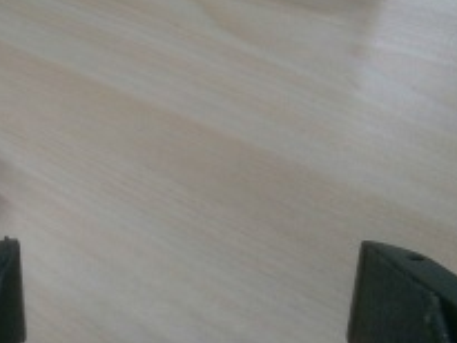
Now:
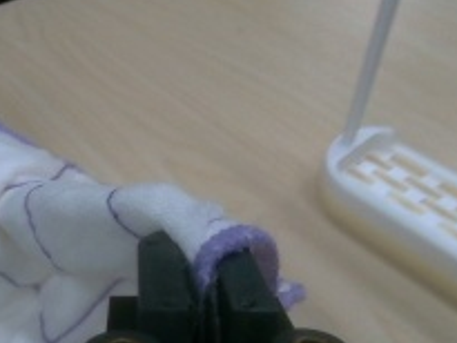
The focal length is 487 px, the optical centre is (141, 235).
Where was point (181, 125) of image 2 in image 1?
out of view
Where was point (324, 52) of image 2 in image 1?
out of view
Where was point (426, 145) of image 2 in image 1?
out of view
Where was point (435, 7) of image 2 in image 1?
out of view
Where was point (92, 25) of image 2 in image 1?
out of view
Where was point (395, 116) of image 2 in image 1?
out of view
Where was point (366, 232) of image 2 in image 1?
out of view
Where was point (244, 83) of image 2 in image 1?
out of view
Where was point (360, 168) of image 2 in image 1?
out of view
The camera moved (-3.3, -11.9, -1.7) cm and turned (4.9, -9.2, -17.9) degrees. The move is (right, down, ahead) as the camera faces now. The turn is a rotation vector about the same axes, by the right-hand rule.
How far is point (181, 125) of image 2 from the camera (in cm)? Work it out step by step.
Match in image 1: out of view, so can't triangulate
Estimated depth ≈ 34.2 cm
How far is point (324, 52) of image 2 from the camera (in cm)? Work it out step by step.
Match in image 1: out of view, so can't triangulate
Estimated depth ≈ 39.0 cm
